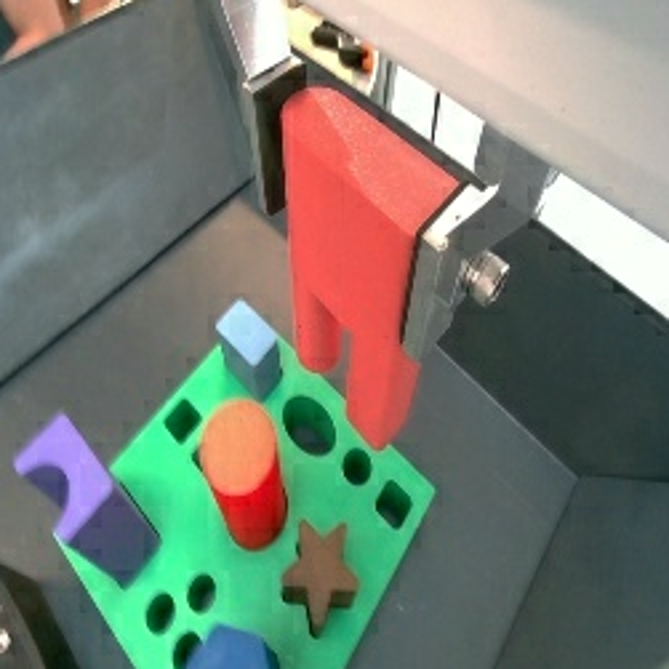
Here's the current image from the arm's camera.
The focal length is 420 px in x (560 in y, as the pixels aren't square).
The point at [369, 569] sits 33.5 centimetres from the camera.
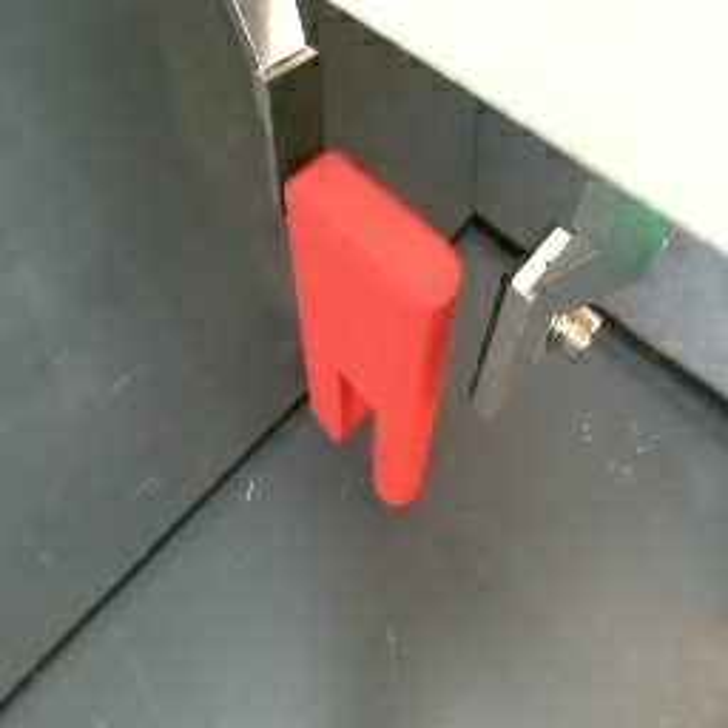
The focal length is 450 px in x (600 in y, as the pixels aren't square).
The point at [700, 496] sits 20.4 centimetres from the camera.
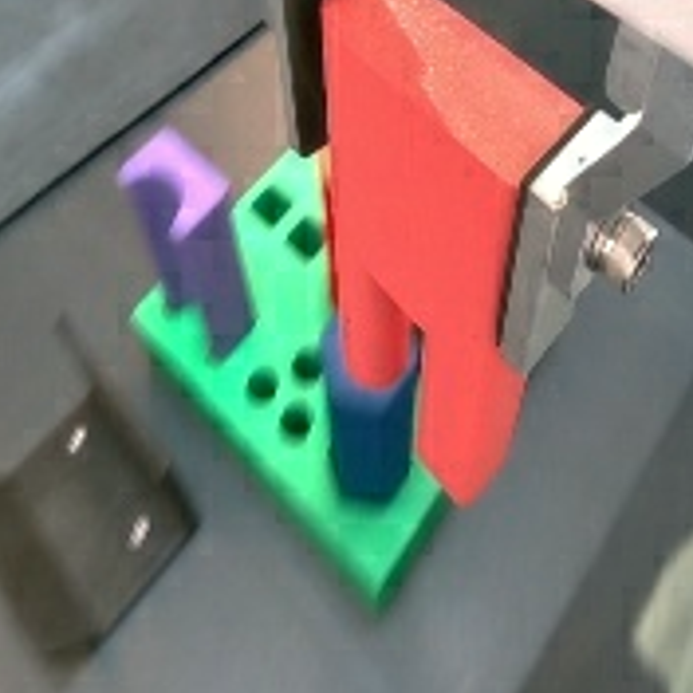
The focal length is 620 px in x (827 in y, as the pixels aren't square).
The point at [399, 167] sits 13.4 centimetres from the camera.
